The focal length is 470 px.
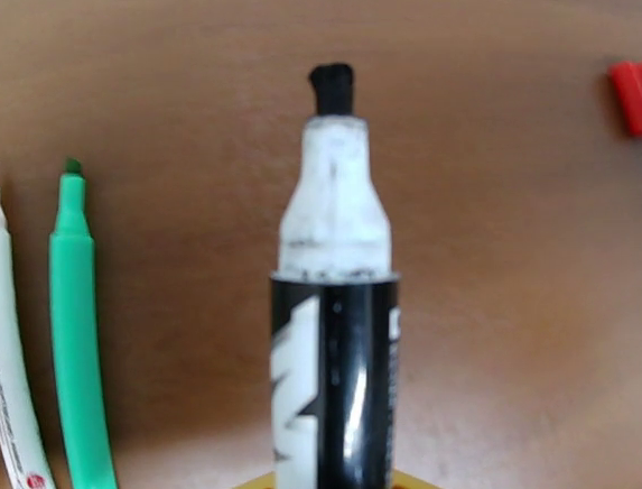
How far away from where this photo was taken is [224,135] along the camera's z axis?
15.6 centimetres

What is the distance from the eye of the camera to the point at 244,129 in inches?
6.21

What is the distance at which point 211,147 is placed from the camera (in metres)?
0.155

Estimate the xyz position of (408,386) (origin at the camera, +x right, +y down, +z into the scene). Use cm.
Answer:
(3.0, 4.9, 15.8)

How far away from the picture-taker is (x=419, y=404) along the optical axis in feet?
0.518

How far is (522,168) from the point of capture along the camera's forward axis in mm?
179

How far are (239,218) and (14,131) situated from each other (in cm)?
9.3

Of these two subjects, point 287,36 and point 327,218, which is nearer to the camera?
point 327,218

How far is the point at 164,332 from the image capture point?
14.4 centimetres

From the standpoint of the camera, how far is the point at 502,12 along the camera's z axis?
189 mm

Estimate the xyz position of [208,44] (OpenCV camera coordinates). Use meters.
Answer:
(-0.042, -0.073, 0.159)

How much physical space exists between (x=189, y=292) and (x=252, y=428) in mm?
49

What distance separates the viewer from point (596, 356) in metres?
0.177

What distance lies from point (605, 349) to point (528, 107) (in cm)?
11.3

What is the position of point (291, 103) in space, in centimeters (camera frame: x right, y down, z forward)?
(-1.1, -4.9, 16.2)

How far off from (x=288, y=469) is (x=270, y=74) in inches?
5.56

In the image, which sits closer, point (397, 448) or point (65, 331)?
point (65, 331)

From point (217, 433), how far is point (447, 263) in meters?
0.099

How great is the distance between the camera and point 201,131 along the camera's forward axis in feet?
0.507

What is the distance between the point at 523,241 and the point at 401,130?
6.5 cm

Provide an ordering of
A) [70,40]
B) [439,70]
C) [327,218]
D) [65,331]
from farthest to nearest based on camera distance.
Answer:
[439,70]
[70,40]
[65,331]
[327,218]

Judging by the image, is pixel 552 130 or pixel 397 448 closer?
pixel 397 448

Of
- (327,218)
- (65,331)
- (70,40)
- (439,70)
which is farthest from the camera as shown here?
(439,70)
